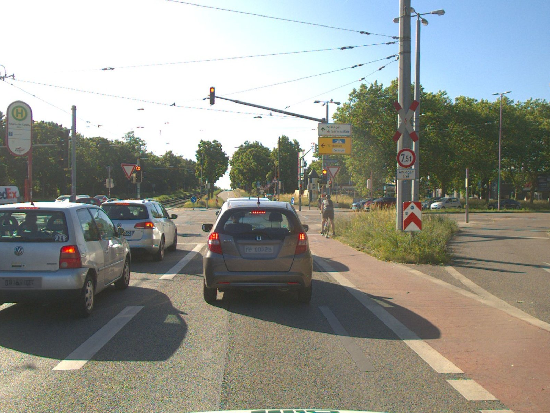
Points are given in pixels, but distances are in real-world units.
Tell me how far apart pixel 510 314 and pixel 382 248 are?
7.82 metres

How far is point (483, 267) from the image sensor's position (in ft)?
44.5

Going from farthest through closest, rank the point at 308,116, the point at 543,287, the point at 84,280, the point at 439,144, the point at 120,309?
the point at 439,144
the point at 308,116
the point at 543,287
the point at 120,309
the point at 84,280

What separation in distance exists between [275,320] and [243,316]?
0.45m

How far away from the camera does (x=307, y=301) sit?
28.0 ft

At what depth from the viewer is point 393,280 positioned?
1097 centimetres

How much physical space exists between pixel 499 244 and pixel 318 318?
49.9 feet

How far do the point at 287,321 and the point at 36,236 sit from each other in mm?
3757

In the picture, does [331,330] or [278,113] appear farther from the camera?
[278,113]

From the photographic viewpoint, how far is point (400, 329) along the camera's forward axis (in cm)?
682

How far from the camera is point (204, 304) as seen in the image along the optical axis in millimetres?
8265

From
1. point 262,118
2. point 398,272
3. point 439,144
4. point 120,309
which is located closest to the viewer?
point 120,309

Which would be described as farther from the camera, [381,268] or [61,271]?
[381,268]

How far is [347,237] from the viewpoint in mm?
20998

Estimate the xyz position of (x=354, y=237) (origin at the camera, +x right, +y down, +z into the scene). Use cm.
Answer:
(282, 105, 1974)

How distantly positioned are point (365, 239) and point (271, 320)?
36.1 ft

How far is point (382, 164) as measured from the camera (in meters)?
77.3

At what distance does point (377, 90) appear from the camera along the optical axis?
262ft

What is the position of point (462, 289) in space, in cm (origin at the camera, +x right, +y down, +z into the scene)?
(338, 142, 1007)

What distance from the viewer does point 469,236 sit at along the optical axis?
78.8 feet

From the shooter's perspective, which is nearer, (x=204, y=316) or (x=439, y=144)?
(x=204, y=316)

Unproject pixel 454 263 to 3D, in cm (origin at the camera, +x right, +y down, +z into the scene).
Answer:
(467, 140, 1452)

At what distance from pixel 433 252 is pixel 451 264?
2.61 ft
